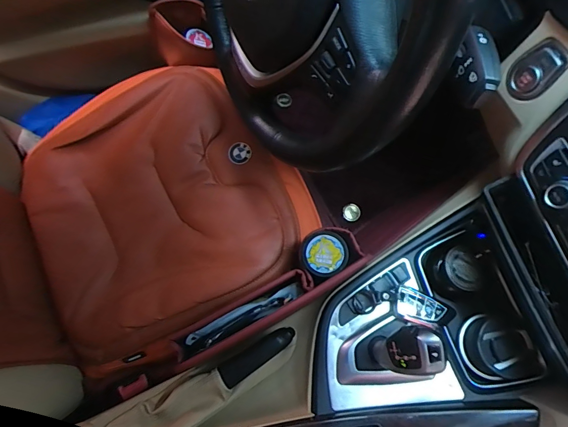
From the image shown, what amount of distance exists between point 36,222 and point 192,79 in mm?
399

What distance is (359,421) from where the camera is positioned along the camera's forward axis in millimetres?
456

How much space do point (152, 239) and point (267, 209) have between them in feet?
0.696

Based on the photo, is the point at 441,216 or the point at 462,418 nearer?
the point at 462,418

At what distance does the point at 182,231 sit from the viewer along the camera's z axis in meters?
0.638

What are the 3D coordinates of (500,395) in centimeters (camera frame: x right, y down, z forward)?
(27.1, 22.8, 46.4)

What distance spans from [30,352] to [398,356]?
1.716 feet

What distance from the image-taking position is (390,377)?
1.573 feet

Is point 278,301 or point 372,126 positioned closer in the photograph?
point 372,126

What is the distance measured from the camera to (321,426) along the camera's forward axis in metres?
0.459

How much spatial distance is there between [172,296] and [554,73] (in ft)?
1.831

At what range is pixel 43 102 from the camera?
0.825 meters

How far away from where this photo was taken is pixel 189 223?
633 millimetres

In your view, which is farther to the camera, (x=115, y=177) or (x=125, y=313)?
(x=115, y=177)

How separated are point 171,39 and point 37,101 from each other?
1.137 feet

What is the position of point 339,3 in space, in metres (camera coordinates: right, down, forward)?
(0.039, -0.149, 0.263)

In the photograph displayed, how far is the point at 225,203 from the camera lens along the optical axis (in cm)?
61.5

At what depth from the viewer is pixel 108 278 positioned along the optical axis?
0.653m

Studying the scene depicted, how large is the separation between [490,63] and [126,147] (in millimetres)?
634

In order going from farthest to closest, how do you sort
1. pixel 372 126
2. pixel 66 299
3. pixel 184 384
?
pixel 66 299
pixel 184 384
pixel 372 126

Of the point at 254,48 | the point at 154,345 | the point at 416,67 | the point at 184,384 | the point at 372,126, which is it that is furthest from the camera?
the point at 154,345

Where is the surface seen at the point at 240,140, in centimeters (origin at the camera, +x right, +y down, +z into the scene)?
(-7.8, -13.0, 66.6)

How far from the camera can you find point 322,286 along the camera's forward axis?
48.1cm
